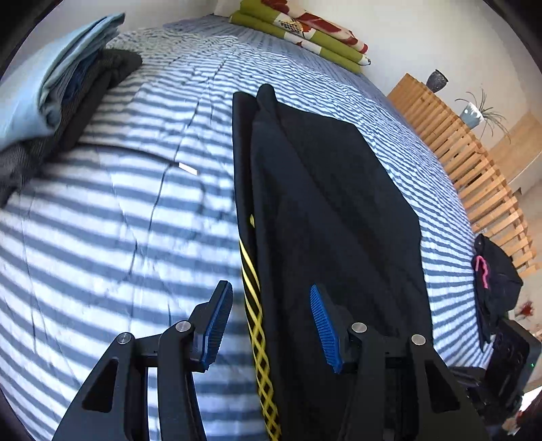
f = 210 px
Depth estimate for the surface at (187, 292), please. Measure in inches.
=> 5.1
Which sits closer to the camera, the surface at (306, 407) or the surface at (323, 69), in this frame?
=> surface at (306, 407)
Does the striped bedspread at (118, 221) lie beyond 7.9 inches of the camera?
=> No.
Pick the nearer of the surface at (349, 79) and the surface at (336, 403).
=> surface at (336, 403)
